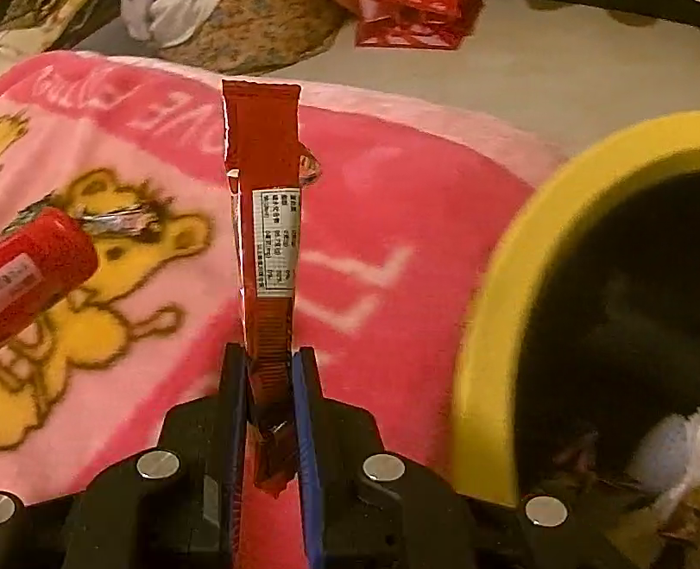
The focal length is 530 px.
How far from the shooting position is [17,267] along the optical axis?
150 mm

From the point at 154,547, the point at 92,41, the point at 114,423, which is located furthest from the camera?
the point at 92,41

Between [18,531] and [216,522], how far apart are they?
0.098 ft

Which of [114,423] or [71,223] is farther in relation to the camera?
[114,423]

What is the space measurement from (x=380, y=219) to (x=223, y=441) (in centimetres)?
19.3

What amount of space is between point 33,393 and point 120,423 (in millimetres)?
74

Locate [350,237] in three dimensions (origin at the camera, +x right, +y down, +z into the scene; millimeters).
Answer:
(1, -24, 268)

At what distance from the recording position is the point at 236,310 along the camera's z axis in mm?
259

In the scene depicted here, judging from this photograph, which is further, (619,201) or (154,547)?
(619,201)

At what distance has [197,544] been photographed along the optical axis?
69 mm

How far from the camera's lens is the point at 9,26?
1250 mm

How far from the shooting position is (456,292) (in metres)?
0.24

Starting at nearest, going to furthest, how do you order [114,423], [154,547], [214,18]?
[154,547] → [114,423] → [214,18]

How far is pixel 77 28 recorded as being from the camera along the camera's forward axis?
1370 mm

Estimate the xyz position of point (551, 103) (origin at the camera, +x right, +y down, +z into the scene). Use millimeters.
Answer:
(451, -380, 1052)

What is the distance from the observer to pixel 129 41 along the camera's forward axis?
1409mm

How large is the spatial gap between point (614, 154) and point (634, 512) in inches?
8.77

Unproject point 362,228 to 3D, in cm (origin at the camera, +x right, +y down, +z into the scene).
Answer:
(0.6, -2.8, 26.9)

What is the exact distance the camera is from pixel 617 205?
0.693 feet

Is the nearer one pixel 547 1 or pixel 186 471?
pixel 186 471

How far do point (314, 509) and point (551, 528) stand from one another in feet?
0.12

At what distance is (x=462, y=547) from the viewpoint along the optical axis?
0.221 feet

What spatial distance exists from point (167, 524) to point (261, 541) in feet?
0.44
